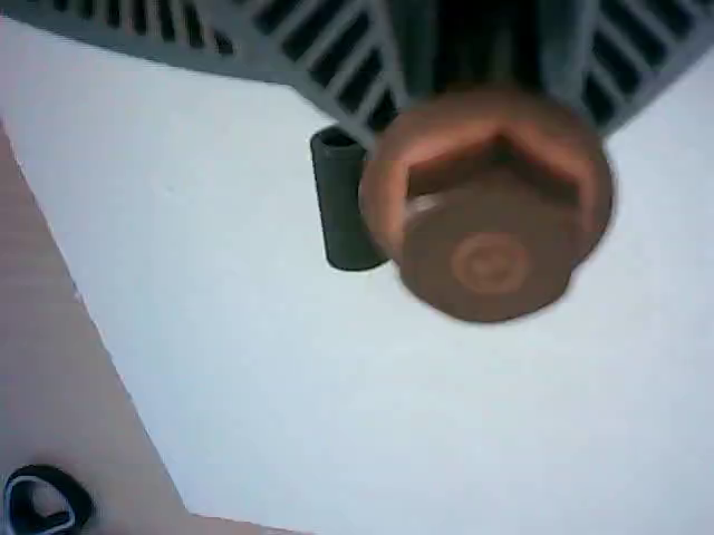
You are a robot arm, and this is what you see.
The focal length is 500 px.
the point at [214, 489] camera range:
19.7 centimeters.
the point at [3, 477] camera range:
15.9 centimeters.
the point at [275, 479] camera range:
20.1 centimeters.
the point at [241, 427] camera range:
19.7 centimeters.
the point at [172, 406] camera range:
19.5 centimeters.
